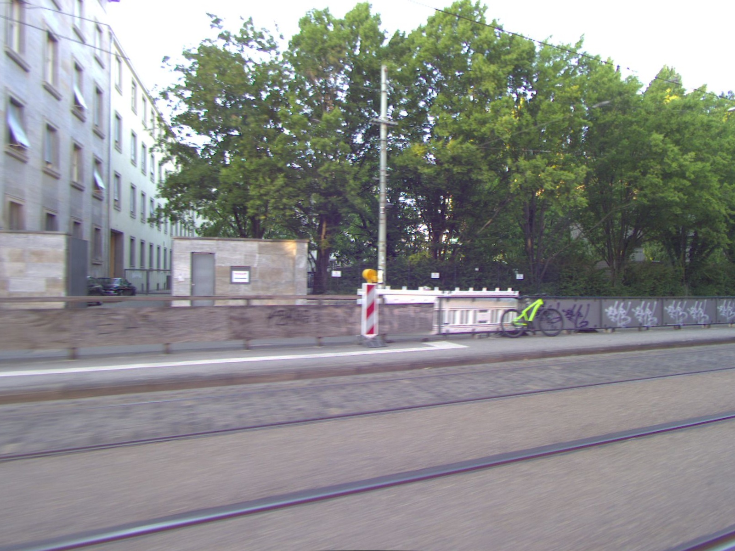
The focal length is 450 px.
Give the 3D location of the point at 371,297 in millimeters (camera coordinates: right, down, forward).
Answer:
(86, 458, 9553)

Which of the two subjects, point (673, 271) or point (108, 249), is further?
point (108, 249)

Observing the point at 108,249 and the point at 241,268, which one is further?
the point at 108,249

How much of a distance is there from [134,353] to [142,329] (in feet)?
1.38

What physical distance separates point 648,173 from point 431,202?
993 centimetres

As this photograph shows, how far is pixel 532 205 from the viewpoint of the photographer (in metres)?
26.9

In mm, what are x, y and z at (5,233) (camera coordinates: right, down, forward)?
(-14225, -1588, 17846)

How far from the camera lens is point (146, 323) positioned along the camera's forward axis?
311 inches

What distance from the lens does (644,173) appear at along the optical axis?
20.8 m

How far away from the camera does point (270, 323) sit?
877cm

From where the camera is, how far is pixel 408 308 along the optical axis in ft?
32.8

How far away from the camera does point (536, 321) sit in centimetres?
1134

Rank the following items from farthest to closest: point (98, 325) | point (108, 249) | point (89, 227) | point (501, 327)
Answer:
point (108, 249)
point (89, 227)
point (501, 327)
point (98, 325)

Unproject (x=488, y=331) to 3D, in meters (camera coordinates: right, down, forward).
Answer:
(2.94, 1.31, 10.95)

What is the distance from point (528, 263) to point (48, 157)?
2580 centimetres

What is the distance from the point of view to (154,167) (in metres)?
45.7

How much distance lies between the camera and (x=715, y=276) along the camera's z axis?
29413 mm

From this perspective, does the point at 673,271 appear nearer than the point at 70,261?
No

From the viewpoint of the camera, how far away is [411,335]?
10.2 meters

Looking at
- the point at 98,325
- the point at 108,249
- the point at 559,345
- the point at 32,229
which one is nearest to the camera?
the point at 98,325

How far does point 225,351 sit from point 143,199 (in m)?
38.6

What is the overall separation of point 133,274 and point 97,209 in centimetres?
992

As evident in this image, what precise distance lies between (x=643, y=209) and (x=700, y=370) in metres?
20.2
